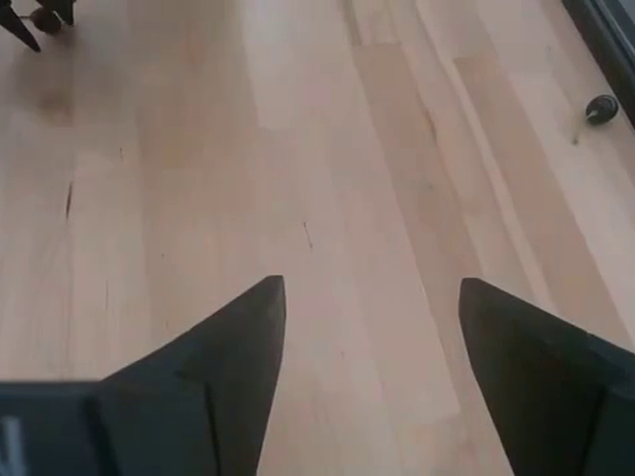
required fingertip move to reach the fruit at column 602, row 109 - 0.23 meters to the right, 0.03 meters up, 0.29 meters forward.
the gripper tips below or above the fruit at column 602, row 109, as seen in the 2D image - Below.
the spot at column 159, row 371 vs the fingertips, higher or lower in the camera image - Lower.
